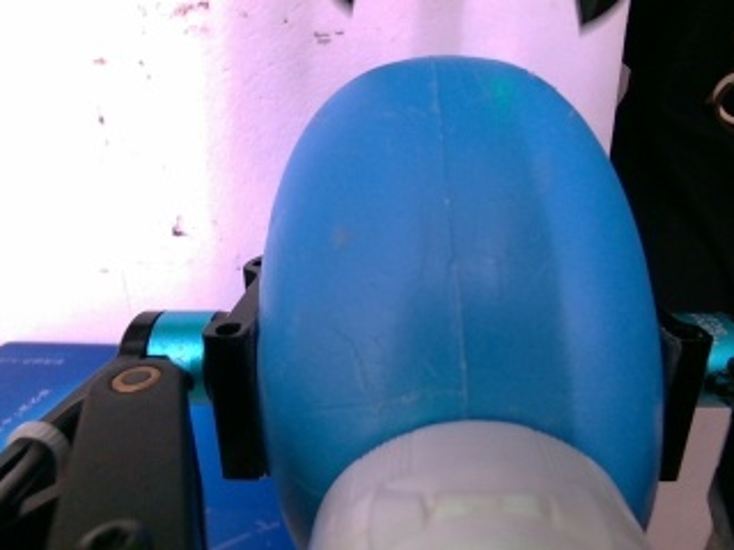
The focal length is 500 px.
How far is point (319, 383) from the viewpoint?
2.75 inches

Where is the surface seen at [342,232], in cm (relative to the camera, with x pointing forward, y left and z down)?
(7.5, 0.4, -0.6)

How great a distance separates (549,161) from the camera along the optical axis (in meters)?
0.076

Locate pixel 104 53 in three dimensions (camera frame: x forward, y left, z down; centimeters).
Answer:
(28.1, 14.5, -12.3)

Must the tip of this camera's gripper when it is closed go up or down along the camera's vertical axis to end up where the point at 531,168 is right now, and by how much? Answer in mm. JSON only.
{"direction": "up", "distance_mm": 24}

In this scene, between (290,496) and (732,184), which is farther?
(732,184)

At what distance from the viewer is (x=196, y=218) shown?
30.9cm

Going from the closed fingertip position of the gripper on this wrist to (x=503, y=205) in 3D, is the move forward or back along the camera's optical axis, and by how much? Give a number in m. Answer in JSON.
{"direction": "back", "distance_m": 0.040}

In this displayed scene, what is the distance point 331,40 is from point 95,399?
0.247 meters

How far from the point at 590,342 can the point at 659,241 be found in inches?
14.94

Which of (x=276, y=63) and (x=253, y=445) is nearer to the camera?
(x=253, y=445)

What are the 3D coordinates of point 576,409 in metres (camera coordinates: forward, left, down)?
(0.066, -0.029, 0.018)

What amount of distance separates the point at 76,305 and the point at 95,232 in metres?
0.055

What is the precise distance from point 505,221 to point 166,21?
0.271 metres

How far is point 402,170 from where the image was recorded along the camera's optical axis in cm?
7.6

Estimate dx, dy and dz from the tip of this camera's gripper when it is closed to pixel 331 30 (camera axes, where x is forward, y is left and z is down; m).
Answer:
(0.154, 0.034, -0.139)

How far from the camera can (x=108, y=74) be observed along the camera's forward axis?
285mm

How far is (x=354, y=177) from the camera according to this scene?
78 mm

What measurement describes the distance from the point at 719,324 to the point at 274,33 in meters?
0.257

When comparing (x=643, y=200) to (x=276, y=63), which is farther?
(x=643, y=200)

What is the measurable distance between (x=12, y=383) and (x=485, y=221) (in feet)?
1.062

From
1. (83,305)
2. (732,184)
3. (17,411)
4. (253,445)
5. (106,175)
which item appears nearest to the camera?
(253,445)

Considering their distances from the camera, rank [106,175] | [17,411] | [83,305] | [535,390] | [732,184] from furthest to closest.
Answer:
[732,184], [83,305], [106,175], [17,411], [535,390]

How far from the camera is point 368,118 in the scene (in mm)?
82

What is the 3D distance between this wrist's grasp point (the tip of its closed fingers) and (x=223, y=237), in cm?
22.5

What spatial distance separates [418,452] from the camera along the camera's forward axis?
6.0cm

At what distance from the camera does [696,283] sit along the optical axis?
1.259 ft
